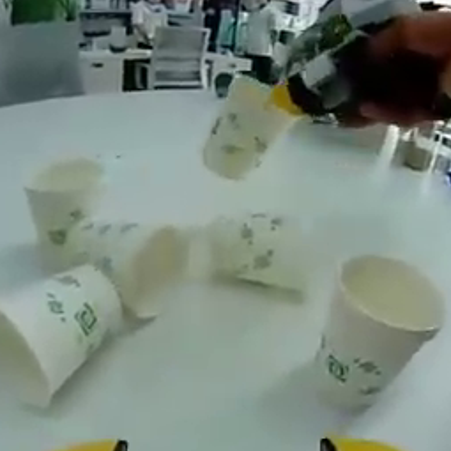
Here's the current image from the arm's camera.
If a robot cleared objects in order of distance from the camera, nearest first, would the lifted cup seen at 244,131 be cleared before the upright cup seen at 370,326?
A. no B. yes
A.
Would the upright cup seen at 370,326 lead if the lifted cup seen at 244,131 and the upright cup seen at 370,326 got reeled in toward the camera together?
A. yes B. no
A.
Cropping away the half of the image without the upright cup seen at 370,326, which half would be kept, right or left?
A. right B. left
A.
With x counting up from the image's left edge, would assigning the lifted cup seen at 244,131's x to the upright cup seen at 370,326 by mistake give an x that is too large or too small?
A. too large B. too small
B.
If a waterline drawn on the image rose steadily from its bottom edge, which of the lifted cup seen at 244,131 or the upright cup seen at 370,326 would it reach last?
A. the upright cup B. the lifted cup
B.
